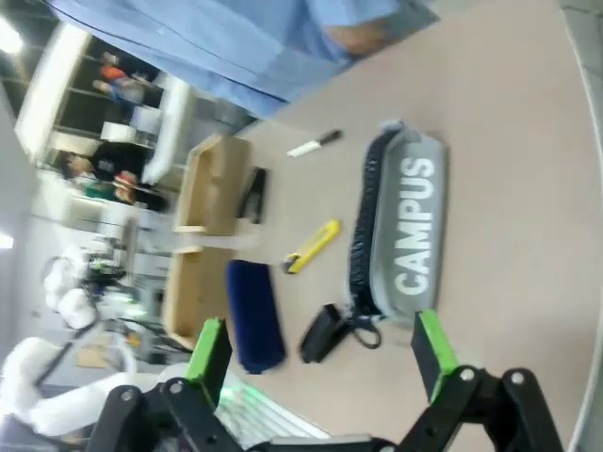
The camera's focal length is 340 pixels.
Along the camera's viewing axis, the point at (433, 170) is 0.35 meters out.
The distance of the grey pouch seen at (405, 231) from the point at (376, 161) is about 0.08 meters.
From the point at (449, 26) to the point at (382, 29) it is 0.13 meters.
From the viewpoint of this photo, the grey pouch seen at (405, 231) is 0.35 meters away.
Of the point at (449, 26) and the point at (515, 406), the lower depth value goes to the point at (515, 406).
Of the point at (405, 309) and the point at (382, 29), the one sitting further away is the point at (382, 29).
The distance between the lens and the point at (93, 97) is 4.43 meters.
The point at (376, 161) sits 0.34 meters from the camera.
